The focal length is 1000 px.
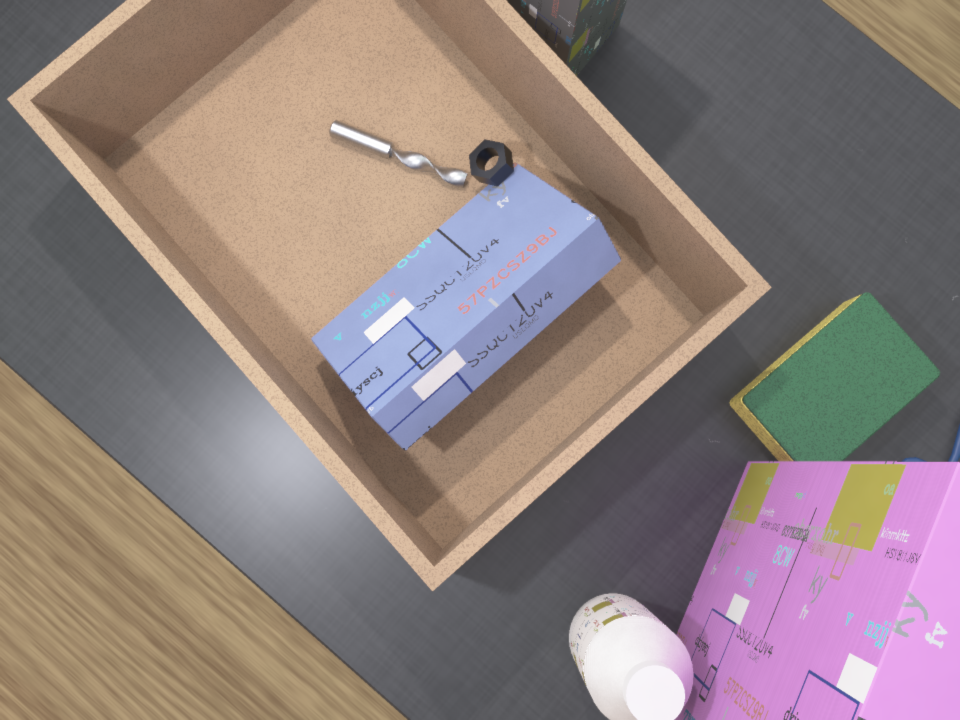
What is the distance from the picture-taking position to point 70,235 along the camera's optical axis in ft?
2.314

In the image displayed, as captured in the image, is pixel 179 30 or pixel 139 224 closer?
pixel 139 224

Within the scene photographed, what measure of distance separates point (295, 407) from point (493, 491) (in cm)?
17.1

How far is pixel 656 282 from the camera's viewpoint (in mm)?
698

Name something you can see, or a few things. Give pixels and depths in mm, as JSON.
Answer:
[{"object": "nut", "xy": [484, 157], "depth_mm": 673}, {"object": "box", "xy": [465, 302], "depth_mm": 616}]

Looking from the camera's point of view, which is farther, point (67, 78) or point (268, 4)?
point (268, 4)

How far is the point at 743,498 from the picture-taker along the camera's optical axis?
659 millimetres

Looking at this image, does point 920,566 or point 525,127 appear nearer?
point 920,566

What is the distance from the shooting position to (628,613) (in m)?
0.591

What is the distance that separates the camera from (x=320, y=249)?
2.300ft

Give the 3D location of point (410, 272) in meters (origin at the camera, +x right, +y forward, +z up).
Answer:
(-0.046, 0.658, 0.057)

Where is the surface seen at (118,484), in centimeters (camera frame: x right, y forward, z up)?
(-54.1, 150.4, -18.6)

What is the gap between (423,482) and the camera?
68.5 centimetres

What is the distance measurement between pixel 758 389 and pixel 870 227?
0.154 metres

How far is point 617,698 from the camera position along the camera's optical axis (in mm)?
538

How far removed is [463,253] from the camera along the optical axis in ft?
2.115

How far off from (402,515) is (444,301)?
0.136 metres

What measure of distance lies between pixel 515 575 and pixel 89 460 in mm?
1028
